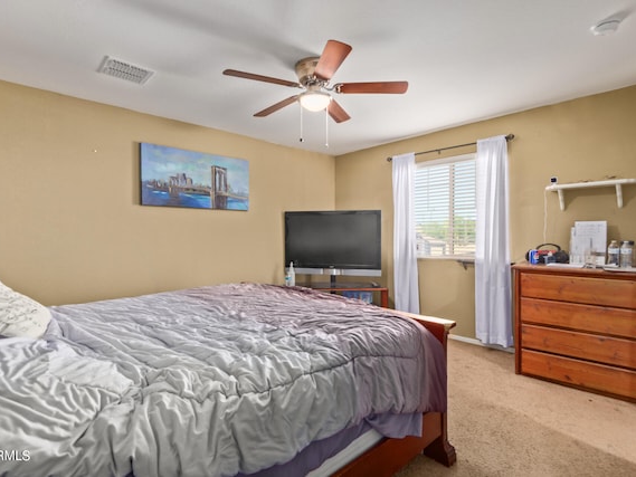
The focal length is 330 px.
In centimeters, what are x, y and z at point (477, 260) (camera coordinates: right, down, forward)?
(173, 24, 364)

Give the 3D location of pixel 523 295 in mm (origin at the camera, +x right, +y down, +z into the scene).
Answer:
(1796, 499, 2947)

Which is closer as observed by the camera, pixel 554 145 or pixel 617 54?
pixel 617 54

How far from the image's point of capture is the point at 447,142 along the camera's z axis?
394cm

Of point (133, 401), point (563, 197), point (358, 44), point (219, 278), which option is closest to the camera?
point (133, 401)

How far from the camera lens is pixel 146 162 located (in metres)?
3.21

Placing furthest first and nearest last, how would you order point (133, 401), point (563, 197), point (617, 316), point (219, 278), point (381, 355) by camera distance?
point (219, 278), point (563, 197), point (617, 316), point (381, 355), point (133, 401)

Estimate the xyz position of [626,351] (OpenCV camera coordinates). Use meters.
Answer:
(2.27, 0.83, 2.51)

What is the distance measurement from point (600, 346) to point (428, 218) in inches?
81.9

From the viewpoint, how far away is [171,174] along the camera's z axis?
338 centimetres

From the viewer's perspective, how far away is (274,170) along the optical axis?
171 inches

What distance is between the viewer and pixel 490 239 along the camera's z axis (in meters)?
3.52

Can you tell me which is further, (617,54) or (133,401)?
(617,54)

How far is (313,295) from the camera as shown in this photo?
2611 mm

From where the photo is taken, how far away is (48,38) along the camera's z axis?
6.50 ft

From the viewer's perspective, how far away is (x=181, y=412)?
38.2 inches

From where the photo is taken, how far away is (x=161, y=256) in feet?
10.9

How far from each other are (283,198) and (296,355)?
129 inches

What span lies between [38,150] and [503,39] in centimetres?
351

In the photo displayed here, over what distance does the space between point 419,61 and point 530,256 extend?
2048 mm

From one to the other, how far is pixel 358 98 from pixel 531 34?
1.31 meters

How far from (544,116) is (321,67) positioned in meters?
2.56
